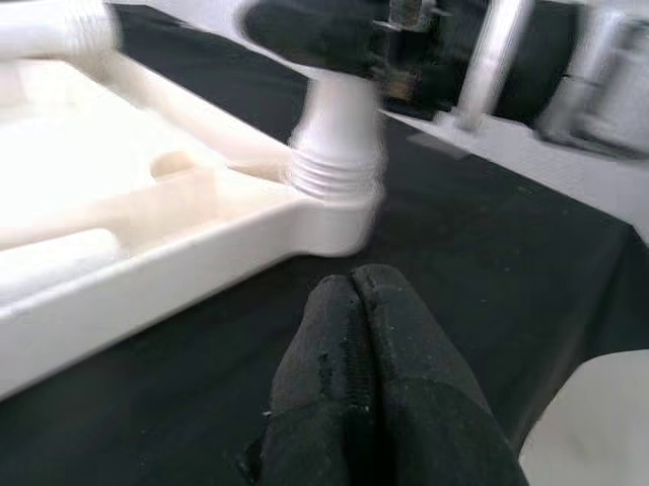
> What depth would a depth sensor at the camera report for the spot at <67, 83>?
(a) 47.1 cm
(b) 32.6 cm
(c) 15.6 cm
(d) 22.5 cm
(b)
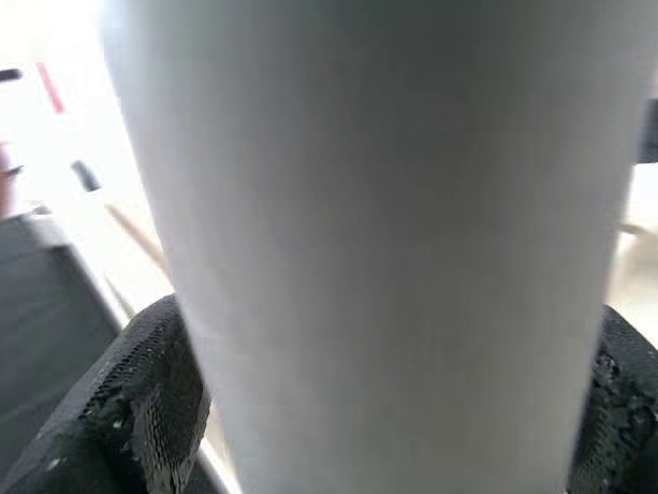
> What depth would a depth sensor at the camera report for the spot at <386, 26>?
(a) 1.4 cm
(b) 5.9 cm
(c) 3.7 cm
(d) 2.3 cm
(c)
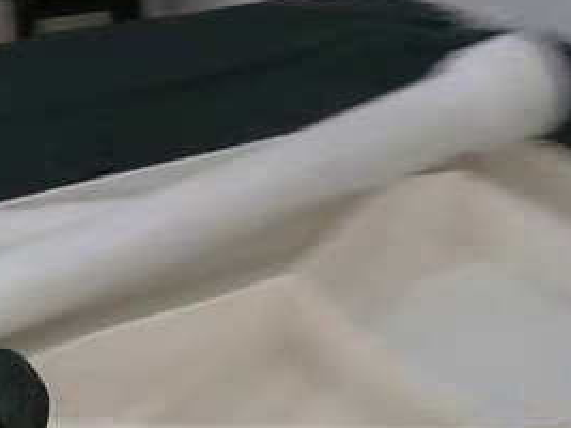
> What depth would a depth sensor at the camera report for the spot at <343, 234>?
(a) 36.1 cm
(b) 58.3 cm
(a)
